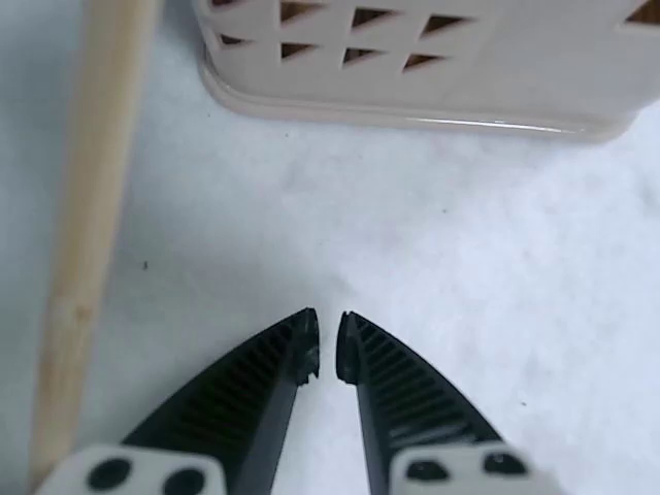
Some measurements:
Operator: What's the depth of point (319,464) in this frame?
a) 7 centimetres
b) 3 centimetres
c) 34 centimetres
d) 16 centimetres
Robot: d)
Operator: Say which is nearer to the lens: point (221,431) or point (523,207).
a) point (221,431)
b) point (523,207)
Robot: a)
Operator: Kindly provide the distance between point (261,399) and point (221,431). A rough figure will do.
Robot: 1 centimetre
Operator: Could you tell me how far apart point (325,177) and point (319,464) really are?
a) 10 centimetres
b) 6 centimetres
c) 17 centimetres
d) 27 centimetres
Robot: a)
